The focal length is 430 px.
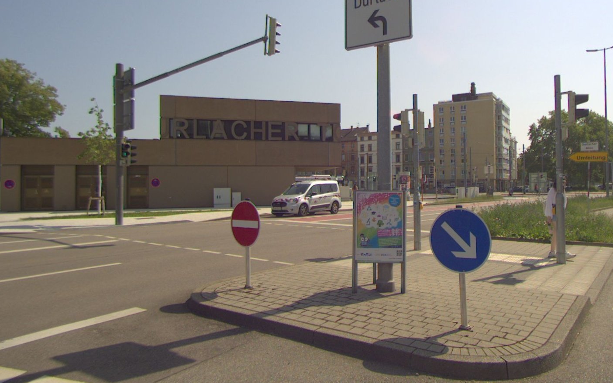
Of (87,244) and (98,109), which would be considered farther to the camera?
(98,109)

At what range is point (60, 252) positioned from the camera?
376 inches

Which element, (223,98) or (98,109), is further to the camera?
(223,98)

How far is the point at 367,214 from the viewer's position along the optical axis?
5457 millimetres

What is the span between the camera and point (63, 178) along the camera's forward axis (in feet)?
97.0

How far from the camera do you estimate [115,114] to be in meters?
17.9

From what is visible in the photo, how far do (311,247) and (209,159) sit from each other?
2243cm

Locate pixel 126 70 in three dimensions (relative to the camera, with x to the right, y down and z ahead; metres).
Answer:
(-7.16, -4.72, 18.02)

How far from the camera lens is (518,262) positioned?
779 centimetres

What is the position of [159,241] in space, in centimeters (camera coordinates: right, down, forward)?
(-365, 118, 1127)

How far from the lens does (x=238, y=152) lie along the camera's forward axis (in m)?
31.6

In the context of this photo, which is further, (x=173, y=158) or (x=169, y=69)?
(x=173, y=158)

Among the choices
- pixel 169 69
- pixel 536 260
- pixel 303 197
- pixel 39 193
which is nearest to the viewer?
pixel 536 260

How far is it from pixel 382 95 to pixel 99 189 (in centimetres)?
2764

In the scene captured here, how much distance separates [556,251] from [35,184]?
102ft

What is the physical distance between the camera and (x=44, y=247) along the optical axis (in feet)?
33.8

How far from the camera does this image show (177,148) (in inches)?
1213

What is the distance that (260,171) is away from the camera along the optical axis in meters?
32.0

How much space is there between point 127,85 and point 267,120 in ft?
50.0

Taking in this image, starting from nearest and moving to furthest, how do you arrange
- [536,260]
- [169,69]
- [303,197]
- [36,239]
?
1. [536,260]
2. [36,239]
3. [169,69]
4. [303,197]

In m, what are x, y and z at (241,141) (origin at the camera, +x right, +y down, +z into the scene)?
(-4.62, -3.52, 31.61)

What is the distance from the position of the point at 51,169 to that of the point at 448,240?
31.1 metres

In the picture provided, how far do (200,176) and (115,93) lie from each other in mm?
13586
